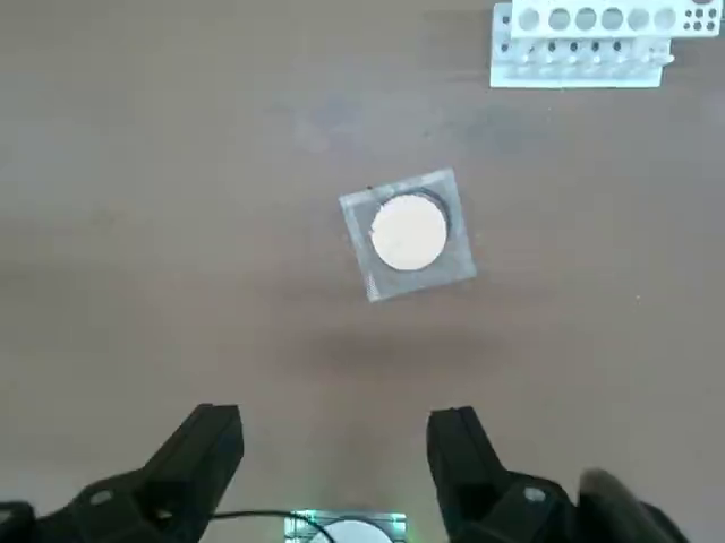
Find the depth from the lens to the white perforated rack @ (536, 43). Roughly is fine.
55 centimetres
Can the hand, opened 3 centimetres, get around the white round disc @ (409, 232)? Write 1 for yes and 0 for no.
0
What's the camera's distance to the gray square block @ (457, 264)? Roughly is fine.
50 centimetres
